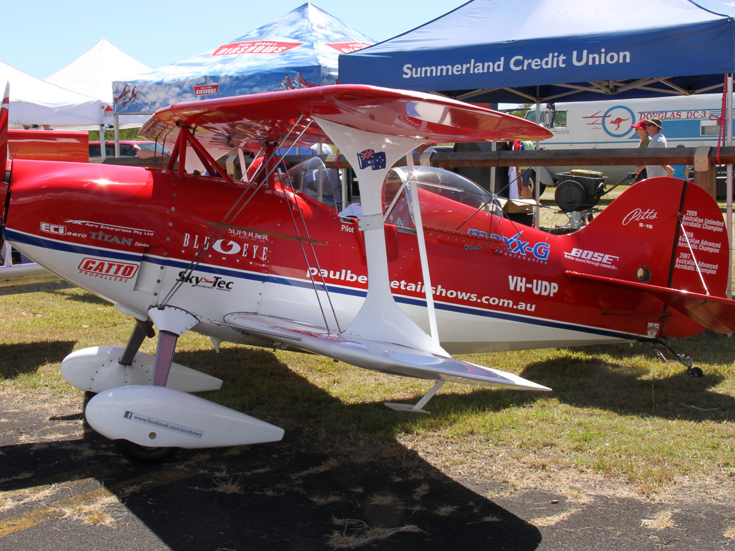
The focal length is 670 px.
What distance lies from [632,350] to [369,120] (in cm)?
366

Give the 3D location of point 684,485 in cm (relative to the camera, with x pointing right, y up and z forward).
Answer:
(161, -107, 353)

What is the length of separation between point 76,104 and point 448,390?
11.2m

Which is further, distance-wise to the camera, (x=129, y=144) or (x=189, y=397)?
(x=129, y=144)

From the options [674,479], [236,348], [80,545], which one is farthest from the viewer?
[236,348]

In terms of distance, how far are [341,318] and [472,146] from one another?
8.91 meters

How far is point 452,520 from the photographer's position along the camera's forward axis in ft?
10.5

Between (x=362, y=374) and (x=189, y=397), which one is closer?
(x=189, y=397)

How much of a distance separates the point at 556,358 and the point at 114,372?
3.58 meters

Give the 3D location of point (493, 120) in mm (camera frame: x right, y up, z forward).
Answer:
(700, 867, 3784)

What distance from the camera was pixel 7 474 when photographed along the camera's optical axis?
359 cm

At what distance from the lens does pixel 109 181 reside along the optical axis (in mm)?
4020

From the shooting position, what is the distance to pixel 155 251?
13.4 ft

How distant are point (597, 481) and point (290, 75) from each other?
798 centimetres

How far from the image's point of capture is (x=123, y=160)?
32.2ft

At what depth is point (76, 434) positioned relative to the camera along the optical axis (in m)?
4.20

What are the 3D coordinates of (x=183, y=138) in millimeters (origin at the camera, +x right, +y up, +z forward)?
(-1185, 884, 4271)

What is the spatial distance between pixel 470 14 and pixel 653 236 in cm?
396

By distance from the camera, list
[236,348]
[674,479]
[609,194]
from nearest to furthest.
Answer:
[674,479], [236,348], [609,194]

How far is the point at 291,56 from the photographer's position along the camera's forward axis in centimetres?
1051

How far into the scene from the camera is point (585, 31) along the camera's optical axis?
22.3ft

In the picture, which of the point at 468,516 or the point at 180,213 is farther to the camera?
the point at 180,213

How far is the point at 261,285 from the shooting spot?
427 cm
